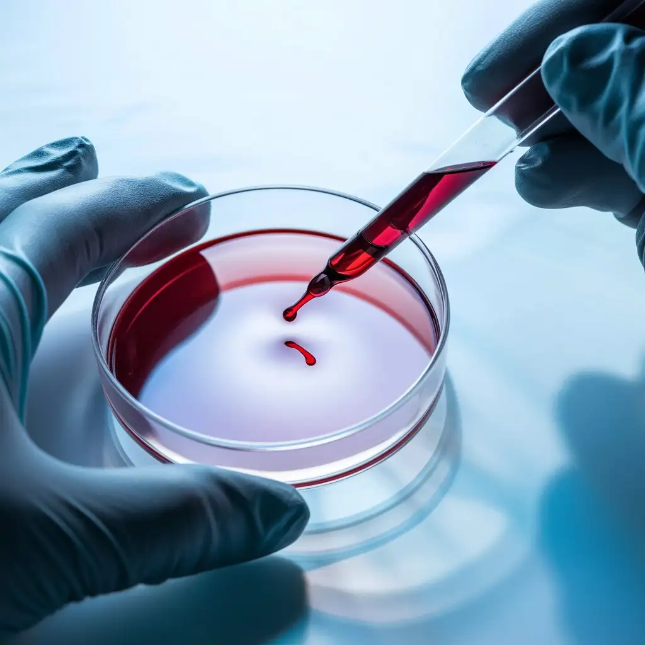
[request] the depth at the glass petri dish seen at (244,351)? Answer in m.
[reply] 0.292 m
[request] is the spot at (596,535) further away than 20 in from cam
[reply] no
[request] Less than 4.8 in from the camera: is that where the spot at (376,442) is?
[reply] no
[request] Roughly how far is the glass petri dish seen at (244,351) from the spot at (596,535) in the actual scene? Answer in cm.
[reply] 9.8 cm
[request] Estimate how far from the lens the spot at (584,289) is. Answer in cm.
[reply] 31.7 cm
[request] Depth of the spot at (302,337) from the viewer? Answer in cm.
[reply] 29.7 cm
